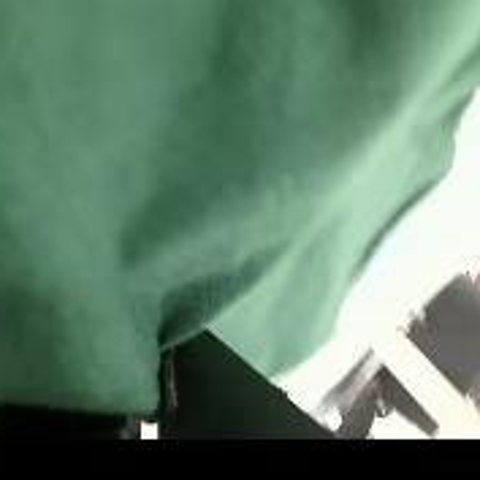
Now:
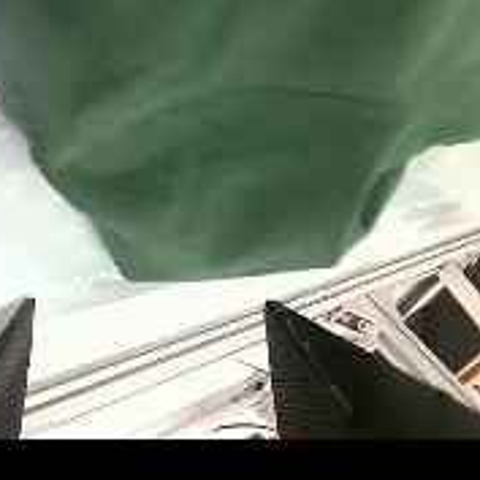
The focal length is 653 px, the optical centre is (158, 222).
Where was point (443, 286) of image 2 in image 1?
[374, 359]
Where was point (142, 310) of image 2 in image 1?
out of view
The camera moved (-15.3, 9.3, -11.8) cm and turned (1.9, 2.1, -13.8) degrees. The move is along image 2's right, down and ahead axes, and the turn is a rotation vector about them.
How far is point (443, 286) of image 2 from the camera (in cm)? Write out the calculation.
Same point in image 1: (374, 359)
Lens distortion: small
Corrected for the turn = (374, 359) rotated by (-1.9, -2.1, 13.8) degrees = (309, 425)
Shift in y = 425 - 286 = 139 px
Pixels from centre = 425 - 222 = 203 px
Depth = (focal length * move down - pixels from centre * move ahead) / shift = (653 * 9.3 - 203 * (-11.8)) / 139 = (6072.9 - (-2395.4)) / 139 = 8468.3 / 139 = 60.9 cm
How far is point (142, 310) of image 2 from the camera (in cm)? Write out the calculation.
Same point in image 1: out of view, so can't triangulate
Estimated depth ≈ 30.0 cm
